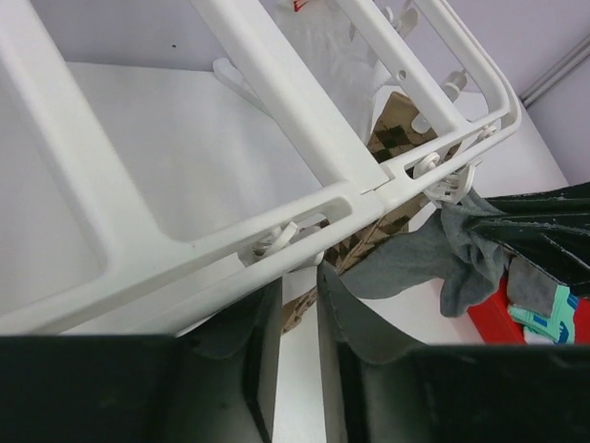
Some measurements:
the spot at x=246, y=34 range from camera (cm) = 15.1
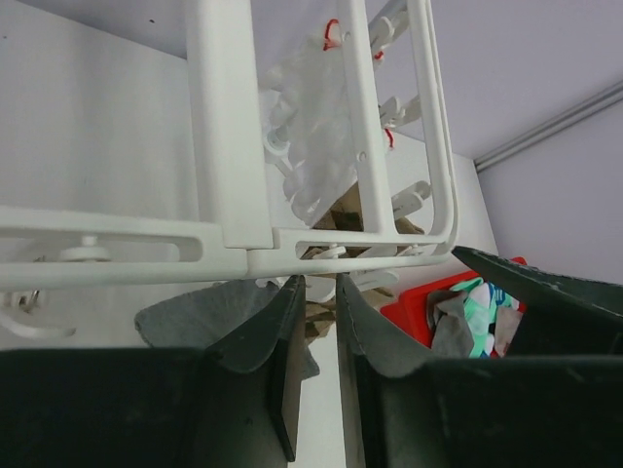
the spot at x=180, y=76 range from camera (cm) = 58.9
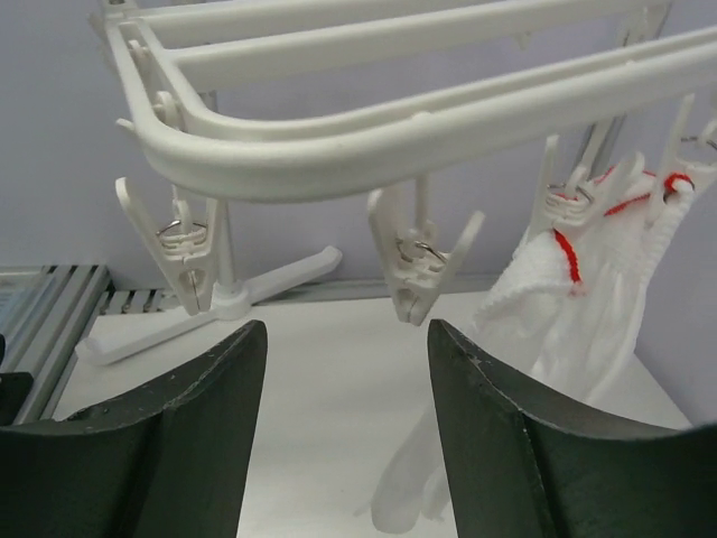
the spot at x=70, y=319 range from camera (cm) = 57.9
